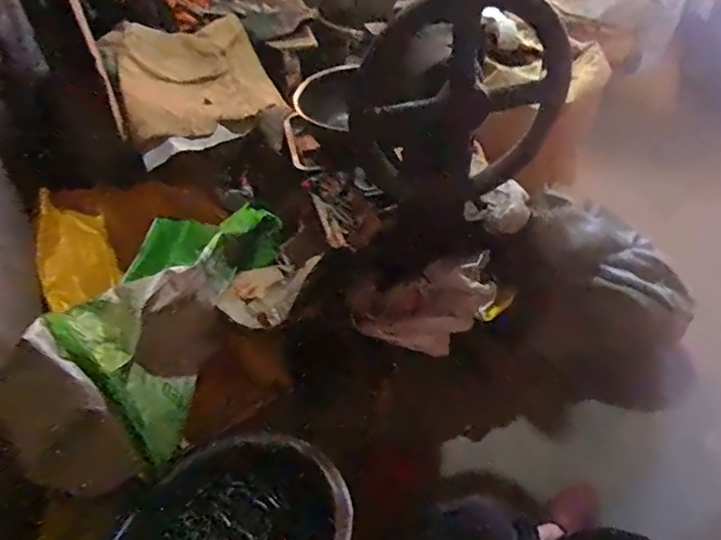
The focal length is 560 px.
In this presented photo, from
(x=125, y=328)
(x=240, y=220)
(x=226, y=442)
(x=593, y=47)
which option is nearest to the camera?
(x=125, y=328)

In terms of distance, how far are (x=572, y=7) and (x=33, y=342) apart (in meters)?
2.18

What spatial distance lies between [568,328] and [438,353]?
29.1 centimetres

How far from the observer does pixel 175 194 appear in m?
1.32

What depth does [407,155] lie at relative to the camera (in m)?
1.00

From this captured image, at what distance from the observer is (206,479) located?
96.7cm

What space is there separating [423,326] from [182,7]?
1.24m

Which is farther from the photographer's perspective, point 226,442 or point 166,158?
point 166,158

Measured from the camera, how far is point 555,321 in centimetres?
118.7

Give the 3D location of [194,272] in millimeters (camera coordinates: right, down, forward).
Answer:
(-288, 4, 966)

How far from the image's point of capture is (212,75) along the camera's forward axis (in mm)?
1509

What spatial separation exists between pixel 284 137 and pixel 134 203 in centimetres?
38.4

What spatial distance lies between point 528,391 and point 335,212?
21.85 inches

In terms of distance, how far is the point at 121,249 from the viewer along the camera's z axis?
128.8cm

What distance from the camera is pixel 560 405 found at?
116.7cm

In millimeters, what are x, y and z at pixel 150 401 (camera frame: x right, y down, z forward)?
(-356, 223, 944)

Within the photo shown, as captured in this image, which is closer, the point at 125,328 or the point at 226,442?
the point at 125,328

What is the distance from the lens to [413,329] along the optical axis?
1.12 metres

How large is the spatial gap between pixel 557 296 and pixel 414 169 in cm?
42.4

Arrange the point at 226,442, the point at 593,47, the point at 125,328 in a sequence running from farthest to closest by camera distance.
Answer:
the point at 593,47 → the point at 226,442 → the point at 125,328

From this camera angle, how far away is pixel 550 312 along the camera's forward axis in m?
1.18

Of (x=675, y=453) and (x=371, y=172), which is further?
(x=675, y=453)

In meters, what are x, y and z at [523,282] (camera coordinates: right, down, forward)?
(0.334, 0.025, 1.138)
